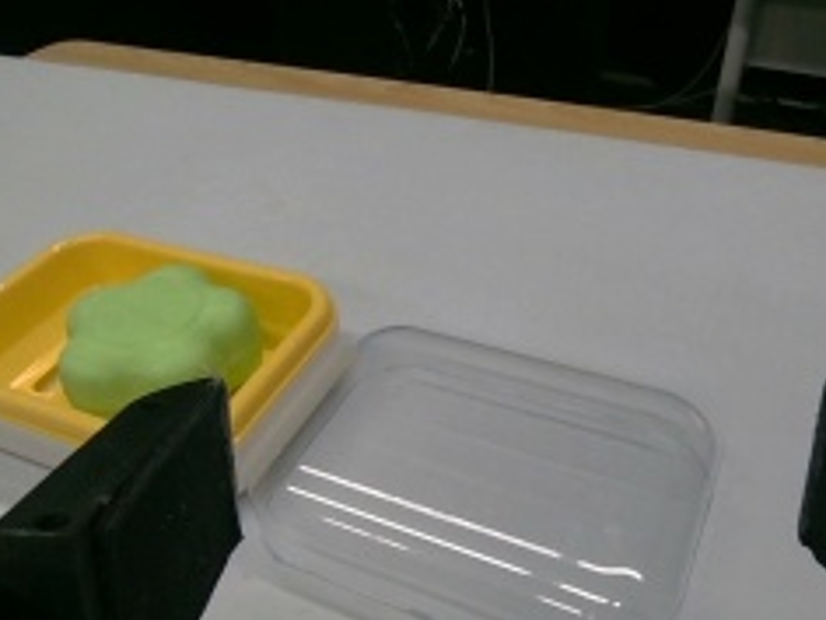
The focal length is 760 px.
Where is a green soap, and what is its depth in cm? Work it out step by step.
Position in the image: (162, 331)
Edges: (60, 358), (254, 315)
Apparent size = √((254 − 60)² + (358 − 315)²) = 199 px
Physical size ≈ 6.1 cm
Distance from the camera = focal length × physical size ÷ apparent size = 760 × 6.1 ÷ 199 = 23.3 cm
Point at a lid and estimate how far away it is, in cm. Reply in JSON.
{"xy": [484, 492], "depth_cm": 24.6}
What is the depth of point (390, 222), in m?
0.368
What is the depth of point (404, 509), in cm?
24.3
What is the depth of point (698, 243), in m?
0.343
